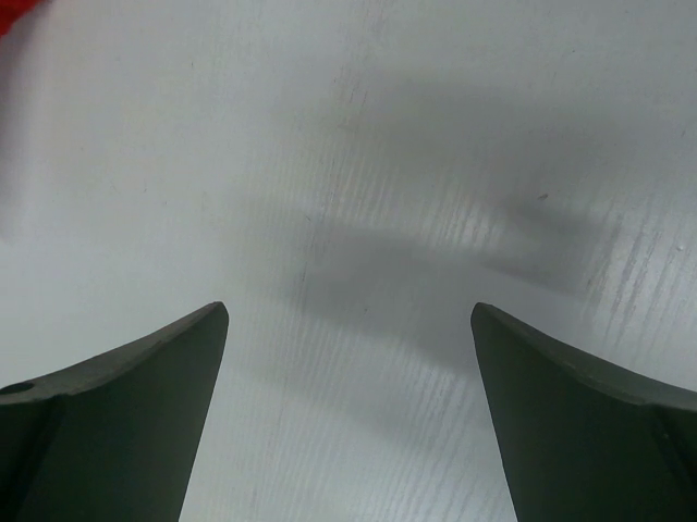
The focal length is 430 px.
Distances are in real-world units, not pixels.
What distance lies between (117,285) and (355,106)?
16.9 cm

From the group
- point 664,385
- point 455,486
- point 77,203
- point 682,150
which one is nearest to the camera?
point 664,385

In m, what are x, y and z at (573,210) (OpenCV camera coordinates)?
(0.086, -0.021, 0.162)

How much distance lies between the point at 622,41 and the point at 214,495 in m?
0.29

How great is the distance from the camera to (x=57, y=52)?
24.1cm

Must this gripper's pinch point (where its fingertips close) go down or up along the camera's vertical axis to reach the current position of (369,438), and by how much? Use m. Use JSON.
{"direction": "down", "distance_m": 0.067}

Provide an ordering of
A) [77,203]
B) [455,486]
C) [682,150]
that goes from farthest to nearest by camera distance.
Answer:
[77,203]
[455,486]
[682,150]

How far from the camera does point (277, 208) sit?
20.5 centimetres

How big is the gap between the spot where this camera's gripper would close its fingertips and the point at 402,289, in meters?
0.05

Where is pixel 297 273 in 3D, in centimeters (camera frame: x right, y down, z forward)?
(-2.5, 0.4, 20.6)

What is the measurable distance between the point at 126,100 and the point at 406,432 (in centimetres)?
22.4

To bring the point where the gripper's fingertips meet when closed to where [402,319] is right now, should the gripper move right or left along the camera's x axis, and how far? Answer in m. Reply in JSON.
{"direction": "right", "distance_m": 0.025}

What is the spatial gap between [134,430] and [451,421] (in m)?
0.14

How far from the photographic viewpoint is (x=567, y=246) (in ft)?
0.54

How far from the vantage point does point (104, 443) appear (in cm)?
7.8

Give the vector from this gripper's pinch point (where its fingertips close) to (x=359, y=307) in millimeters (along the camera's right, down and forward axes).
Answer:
(6, 2, 48)

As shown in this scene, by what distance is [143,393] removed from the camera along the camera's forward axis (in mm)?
92

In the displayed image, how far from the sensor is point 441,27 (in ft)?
0.57

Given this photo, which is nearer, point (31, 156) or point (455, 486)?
point (455, 486)

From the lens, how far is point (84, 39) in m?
0.23

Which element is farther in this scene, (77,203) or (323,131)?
(77,203)

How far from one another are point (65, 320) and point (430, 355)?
0.730 ft

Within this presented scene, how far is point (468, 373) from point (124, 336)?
0.19m

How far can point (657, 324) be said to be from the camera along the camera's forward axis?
0.16 m

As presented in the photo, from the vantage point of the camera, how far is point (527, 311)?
0.562 feet

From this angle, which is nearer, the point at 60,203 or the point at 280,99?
the point at 280,99

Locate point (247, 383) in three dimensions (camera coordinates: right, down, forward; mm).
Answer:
(-53, 62, 223)
